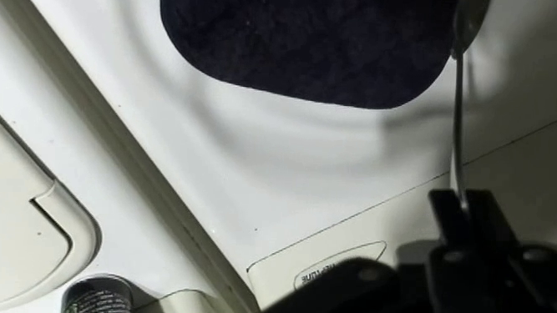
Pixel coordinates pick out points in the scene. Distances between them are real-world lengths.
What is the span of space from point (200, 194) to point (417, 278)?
247 millimetres

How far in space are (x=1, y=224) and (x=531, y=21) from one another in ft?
1.008

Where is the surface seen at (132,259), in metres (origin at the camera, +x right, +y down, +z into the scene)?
(-0.086, 0.062, 0.380)

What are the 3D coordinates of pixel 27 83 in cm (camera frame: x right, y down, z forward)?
(-11.2, -3.3, 29.5)

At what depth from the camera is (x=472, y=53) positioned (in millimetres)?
342

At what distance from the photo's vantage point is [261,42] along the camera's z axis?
0.973 feet

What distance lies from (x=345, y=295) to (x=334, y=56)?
21.2 centimetres

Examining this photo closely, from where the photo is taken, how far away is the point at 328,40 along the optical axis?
30.2cm

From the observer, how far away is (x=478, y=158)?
401 millimetres

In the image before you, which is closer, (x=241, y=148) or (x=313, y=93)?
(x=313, y=93)

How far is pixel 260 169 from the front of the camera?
0.359 metres

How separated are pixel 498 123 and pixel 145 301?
0.255 m

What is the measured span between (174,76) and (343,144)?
10.8cm

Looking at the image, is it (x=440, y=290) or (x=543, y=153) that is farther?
(x=543, y=153)

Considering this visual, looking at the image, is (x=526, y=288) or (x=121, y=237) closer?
(x=526, y=288)

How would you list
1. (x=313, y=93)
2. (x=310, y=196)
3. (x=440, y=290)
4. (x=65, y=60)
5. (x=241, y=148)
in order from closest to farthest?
(x=440, y=290)
(x=65, y=60)
(x=313, y=93)
(x=241, y=148)
(x=310, y=196)

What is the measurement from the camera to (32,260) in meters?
0.352

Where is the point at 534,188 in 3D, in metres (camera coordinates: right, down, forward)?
(0.166, 0.021, 0.381)

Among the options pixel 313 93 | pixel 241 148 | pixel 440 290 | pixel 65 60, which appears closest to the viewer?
pixel 440 290

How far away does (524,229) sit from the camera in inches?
14.61

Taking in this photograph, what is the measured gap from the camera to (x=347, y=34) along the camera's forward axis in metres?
0.303

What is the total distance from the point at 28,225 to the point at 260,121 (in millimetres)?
131

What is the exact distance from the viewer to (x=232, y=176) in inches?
14.09
